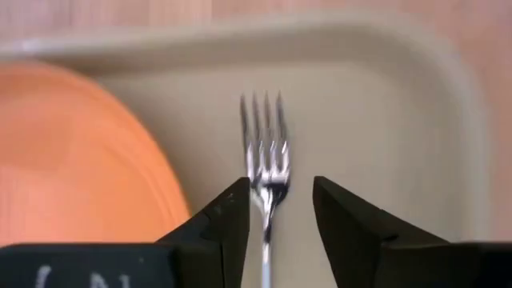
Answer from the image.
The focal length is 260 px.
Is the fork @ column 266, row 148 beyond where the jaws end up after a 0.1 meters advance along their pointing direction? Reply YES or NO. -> NO
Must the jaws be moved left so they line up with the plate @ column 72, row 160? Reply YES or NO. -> YES
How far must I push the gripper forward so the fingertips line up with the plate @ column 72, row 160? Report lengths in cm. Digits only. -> 6.7
